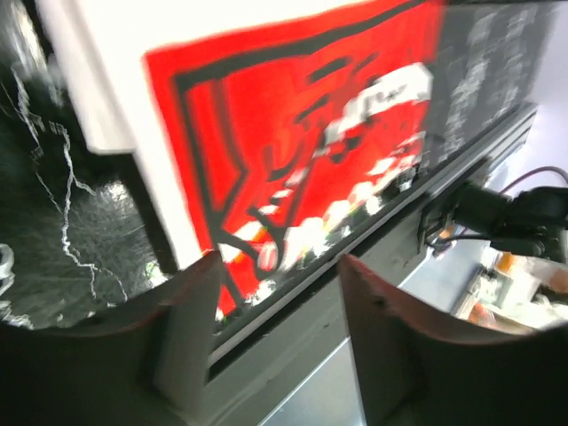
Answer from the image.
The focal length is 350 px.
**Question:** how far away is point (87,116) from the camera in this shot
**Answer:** 13.5 centimeters

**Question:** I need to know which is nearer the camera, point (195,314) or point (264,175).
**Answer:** Point (195,314)

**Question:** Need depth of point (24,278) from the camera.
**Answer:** 15.3 centimeters

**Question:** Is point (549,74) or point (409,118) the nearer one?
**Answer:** Point (409,118)

